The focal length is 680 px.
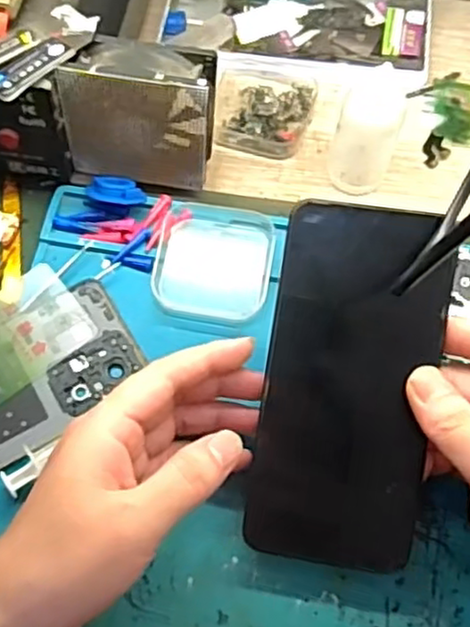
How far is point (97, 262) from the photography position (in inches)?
15.31

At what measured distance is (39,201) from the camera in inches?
16.23

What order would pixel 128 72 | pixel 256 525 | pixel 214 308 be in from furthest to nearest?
pixel 214 308, pixel 128 72, pixel 256 525

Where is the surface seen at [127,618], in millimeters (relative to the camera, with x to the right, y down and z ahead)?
(-51, 142, 307)

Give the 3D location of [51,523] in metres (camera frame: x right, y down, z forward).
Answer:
(-0.072, 0.081, 0.255)

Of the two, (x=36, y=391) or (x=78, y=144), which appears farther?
(x=78, y=144)

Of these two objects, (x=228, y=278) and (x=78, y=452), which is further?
(x=228, y=278)

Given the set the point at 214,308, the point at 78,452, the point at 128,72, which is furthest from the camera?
the point at 214,308

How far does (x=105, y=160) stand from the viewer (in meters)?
0.400

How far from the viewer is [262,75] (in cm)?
45.8

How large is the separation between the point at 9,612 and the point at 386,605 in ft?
0.558

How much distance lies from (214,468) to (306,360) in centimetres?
6.5

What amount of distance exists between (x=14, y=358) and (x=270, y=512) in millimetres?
156

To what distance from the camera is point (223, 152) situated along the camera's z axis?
437mm

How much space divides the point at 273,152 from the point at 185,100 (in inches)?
3.99

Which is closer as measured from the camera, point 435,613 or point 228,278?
point 435,613

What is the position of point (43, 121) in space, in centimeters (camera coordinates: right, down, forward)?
(-10.5, -10.4, 36.4)

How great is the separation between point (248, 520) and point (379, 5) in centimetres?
36.7

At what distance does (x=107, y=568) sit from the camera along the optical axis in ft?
0.816

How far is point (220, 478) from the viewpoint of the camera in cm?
28.5

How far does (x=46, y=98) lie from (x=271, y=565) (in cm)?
26.1

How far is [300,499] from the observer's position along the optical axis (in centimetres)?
30.6

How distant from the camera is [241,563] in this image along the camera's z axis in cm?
32.1
